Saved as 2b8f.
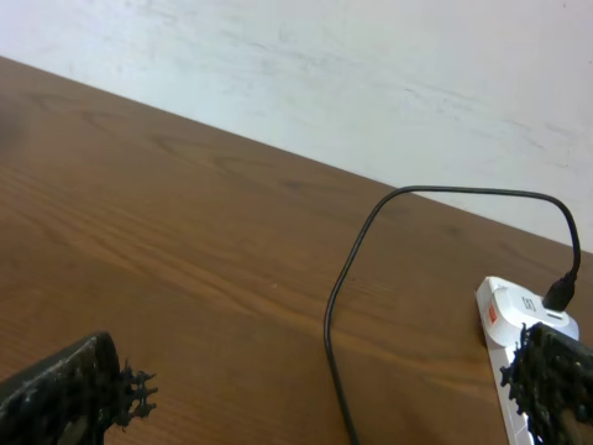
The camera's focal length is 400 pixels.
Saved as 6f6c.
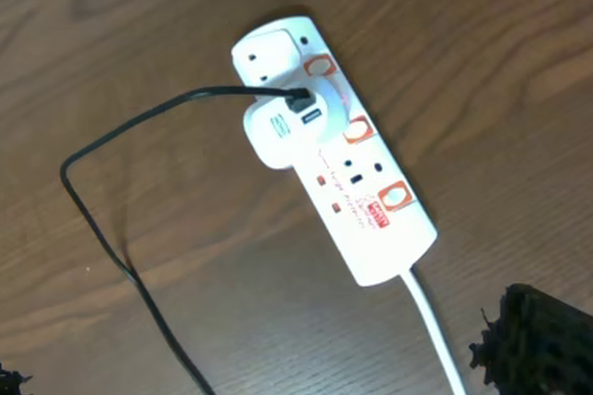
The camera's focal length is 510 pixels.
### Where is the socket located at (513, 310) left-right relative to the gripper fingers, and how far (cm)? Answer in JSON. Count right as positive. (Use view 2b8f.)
{"right_cm": 16.3}

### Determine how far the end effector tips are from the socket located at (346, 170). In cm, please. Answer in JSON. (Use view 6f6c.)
{"estimate_cm": 28.9}

